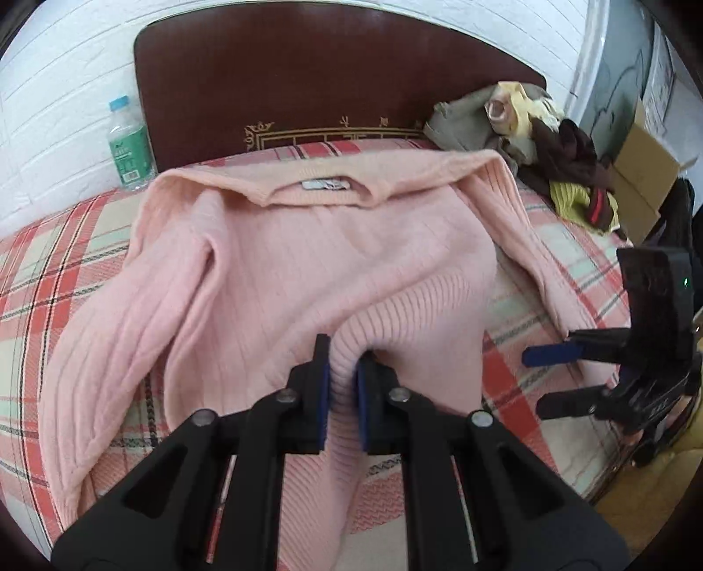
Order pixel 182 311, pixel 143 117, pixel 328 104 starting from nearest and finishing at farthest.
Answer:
pixel 182 311
pixel 143 117
pixel 328 104

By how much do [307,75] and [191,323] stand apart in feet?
1.202

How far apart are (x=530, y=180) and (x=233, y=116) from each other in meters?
0.512

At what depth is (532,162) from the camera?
35.1 centimetres

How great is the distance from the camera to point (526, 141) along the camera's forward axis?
1.100 feet

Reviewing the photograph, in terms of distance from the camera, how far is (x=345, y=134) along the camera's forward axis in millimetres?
403

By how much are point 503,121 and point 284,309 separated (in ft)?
1.523

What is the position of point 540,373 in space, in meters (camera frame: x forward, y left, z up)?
(0.188, -0.181, -0.085)

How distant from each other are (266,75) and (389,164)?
0.226 m

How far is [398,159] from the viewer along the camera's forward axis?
283 millimetres

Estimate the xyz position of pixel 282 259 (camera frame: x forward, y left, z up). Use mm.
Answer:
(218, 49, 17)

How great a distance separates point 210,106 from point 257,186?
197 millimetres

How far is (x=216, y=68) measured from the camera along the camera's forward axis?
0.253m

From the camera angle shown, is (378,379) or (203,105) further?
(203,105)

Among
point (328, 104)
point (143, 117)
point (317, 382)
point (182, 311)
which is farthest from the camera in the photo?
point (328, 104)

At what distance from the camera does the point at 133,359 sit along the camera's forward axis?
130mm

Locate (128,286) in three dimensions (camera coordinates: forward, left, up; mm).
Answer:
(145, 148, -4)

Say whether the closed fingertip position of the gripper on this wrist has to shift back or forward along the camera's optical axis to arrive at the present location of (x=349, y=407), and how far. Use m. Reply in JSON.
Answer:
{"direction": "back", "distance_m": 0.032}

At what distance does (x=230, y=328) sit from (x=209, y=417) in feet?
0.409

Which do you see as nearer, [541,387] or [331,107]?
[541,387]

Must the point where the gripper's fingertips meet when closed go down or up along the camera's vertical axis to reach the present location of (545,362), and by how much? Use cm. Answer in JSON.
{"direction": "down", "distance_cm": 3.5}

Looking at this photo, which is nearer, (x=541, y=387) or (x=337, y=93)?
(x=541, y=387)

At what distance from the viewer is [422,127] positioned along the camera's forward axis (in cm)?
42.4

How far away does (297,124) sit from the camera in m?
0.367

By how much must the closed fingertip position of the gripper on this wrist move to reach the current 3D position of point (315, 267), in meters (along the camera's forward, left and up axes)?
(0.083, 0.021, 0.045)

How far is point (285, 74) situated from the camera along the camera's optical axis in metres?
0.299

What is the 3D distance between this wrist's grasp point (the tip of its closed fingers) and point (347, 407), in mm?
35
